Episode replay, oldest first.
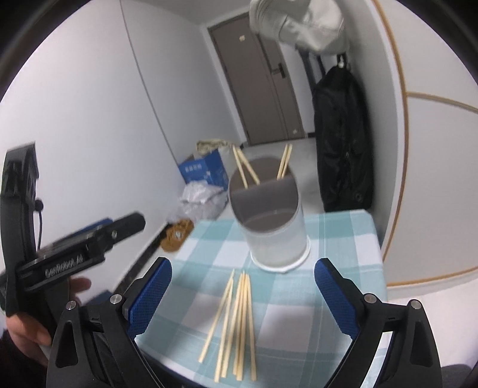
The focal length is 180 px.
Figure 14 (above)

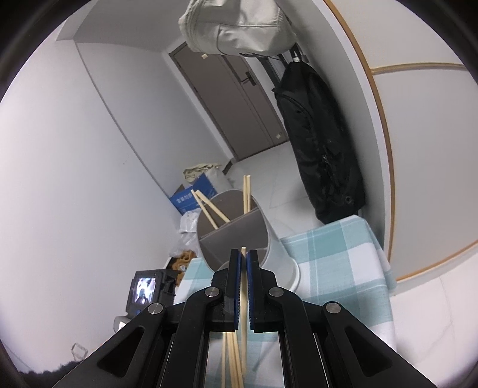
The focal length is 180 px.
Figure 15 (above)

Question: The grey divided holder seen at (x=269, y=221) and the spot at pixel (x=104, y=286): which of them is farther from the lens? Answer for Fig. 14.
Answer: The spot at pixel (x=104, y=286) is farther.

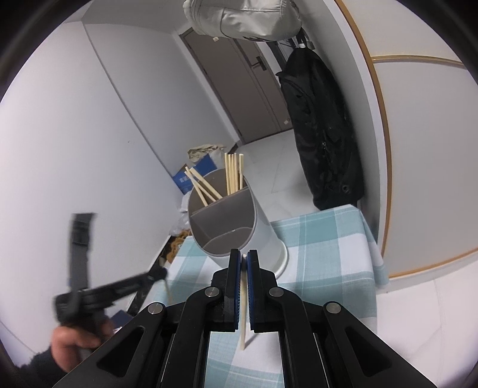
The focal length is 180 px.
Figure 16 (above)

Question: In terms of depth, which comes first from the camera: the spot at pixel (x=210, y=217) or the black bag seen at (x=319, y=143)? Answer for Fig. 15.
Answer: That would be the spot at pixel (x=210, y=217).

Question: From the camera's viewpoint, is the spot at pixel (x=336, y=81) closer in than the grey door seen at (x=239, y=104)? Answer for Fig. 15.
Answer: Yep.

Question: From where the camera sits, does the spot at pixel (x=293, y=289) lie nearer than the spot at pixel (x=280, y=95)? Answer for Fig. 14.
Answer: Yep.

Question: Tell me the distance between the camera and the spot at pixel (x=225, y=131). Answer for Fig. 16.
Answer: Roughly 2.388 meters.

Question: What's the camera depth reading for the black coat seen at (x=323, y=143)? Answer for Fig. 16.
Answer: Its depth is about 0.353 meters.

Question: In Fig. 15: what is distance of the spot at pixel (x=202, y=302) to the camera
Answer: Depth: 0.071 meters.

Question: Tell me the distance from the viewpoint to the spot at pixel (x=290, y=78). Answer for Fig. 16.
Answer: 0.312 meters from the camera.

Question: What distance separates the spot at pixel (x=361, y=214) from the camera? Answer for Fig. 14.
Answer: It's about 0.345 meters away.

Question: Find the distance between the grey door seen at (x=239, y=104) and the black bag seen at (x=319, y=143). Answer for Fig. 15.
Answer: I'd say 2.186 meters.

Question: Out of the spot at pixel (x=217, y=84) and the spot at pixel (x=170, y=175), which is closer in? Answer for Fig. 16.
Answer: The spot at pixel (x=170, y=175), by the look of it.

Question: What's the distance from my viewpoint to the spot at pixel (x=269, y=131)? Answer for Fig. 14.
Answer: About 2.417 meters.

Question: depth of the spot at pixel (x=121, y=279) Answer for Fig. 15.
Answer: 0.880 meters, roughly.

